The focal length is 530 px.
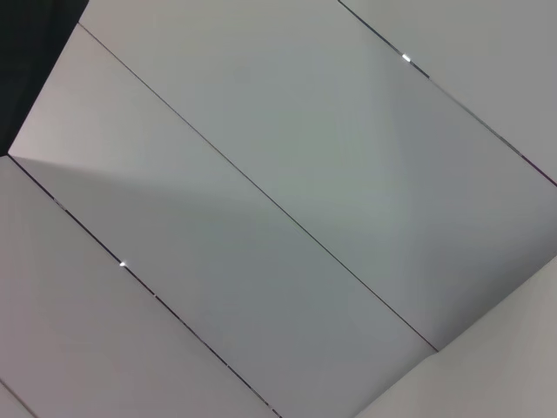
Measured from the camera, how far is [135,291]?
111.3 cm

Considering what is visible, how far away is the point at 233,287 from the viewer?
1116mm

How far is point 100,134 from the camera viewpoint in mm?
1092

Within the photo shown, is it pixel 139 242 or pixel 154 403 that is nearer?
pixel 154 403

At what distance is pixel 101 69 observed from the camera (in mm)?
1049

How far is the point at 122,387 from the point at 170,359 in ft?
0.409

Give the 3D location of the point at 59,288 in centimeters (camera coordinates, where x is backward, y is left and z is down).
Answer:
(-101.0, 42.7, 14.9)

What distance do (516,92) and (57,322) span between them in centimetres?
88.5

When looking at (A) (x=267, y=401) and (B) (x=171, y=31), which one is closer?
(B) (x=171, y=31)

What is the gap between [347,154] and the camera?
38.10 inches

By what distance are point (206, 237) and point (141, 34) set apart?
16.31 inches

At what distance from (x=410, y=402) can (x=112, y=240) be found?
693mm

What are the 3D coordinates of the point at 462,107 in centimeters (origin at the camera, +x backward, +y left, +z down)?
(-89.5, -30.0, -17.4)

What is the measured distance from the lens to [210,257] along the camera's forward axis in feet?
3.634

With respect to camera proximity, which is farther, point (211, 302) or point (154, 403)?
point (211, 302)

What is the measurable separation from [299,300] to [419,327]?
241mm

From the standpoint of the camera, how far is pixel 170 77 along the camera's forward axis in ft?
3.335

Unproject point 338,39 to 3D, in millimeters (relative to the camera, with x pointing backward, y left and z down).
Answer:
(-916, -93, -296)

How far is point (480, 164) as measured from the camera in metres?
0.913

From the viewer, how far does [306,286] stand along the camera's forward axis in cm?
107.3

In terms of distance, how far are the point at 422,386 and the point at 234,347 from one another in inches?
16.39
